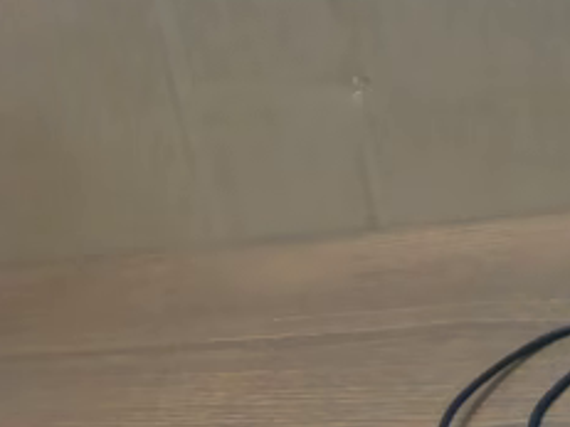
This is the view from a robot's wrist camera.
How far off is the brown board wall at (354, 20) from whoever took this picture?
Roughly 602 mm.
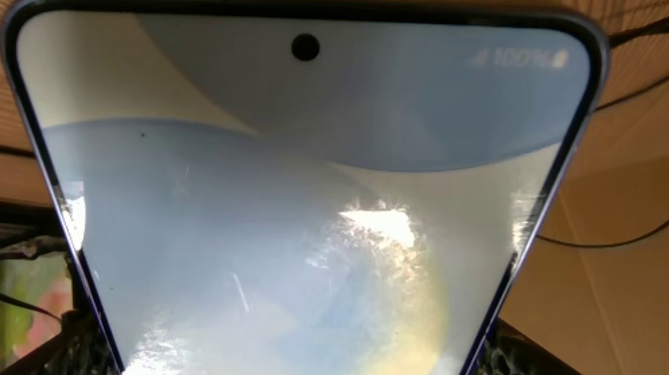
How far off is the point at (351, 225) from whoever took this picture?
Roughly 69 mm.
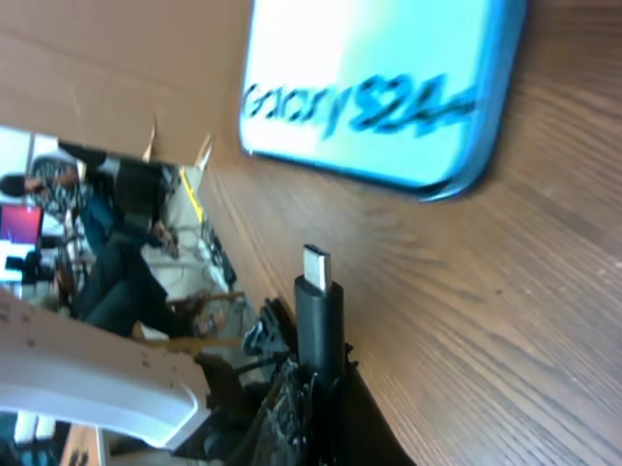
How far off is the connector at (316, 291) from whoever took this picture?
Roughly 84 mm.
